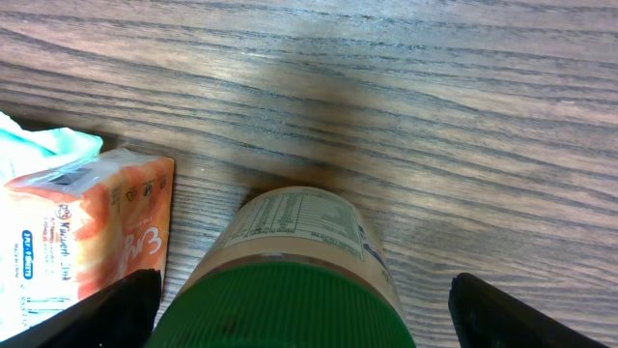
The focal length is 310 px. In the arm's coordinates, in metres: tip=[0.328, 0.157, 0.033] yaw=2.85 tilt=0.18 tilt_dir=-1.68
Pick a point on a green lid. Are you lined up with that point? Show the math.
Green lid: pixel (280, 304)
Spot straight below the gripper: (309, 230)
Error right in the picture ≈ -0.003 m
Error up in the picture ≈ 0.017 m, ignoring height (the point only appears below the landing spot because of the viewpoint)
Picture right, in the arm's axes = (cos(yaw), sin(yaw)) = (cos(2.85), sin(2.85)) = (-0.958, 0.287)
Picture up, in the arm's axes = (-sin(yaw), cos(yaw)) = (-0.287, -0.958)
Move = error right · picture right + error up · picture up = -0.003 · (-0.958, 0.287) + 0.017 · (-0.287, -0.958) = (-0.002, -0.017) m
Goal = tip + move = (0.328, 0.157) + (-0.002, -0.017) = (0.326, 0.140) m
Distance to move = √((-0.002)² + (-0.017)²) = 0.017 m
Lined up (within 0.02 m)? 0.017 < 0.02, so yes
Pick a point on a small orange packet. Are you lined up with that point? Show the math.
Small orange packet: pixel (84, 209)
Spot straight below the gripper: (309, 230)
Error right in the picture ≈ -0.059 m
Error up in the picture ≈ 0.026 m
Picture right, in the arm's axes = (cos(yaw), sin(yaw)) = (cos(2.85), sin(2.85)) = (-0.958, 0.287)
Picture up, in the arm's axes = (-sin(yaw), cos(yaw)) = (-0.287, -0.958)
Move = error right · picture right + error up · picture up = -0.059 · (-0.958, 0.287) + 0.026 · (-0.287, -0.958) = (0.049, -0.042) m
Goal = tip + move = (0.328, 0.157) + (0.049, -0.042) = (0.377, 0.115) m
Distance to move = √(0.049² + (-0.042)²) = 0.065 m
Lined up (within 0.02 m)? 0.065 ≥ 0.02, so no
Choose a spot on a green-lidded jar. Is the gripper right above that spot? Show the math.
Green-lidded jar: pixel (288, 286)
Spot straight below the gripper: (309, 230)
Error right in the picture ≈ -0.002 m
Error up in the picture ≈ 0.018 m, ignoring height (the point only appears below the landing spot because of the viewpoint)
Picture right, in the arm's axes = (cos(yaw), sin(yaw)) = (cos(2.85), sin(2.85)) = (-0.958, 0.287)
Picture up, in the arm's axes = (-sin(yaw), cos(yaw)) = (-0.287, -0.958)
Move = error right · picture right + error up · picture up = -0.002 · (-0.958, 0.287) + 0.018 · (-0.287, -0.958) = (-0.003, -0.018) m
Goal = tip + move = (0.328, 0.157) + (-0.003, -0.018) = (0.325, 0.139) m
Distance to move = √((-0.003)² + (-0.018)²) = 0.018 m
Lined up (within 0.02 m)? 0.018 < 0.02, so yes
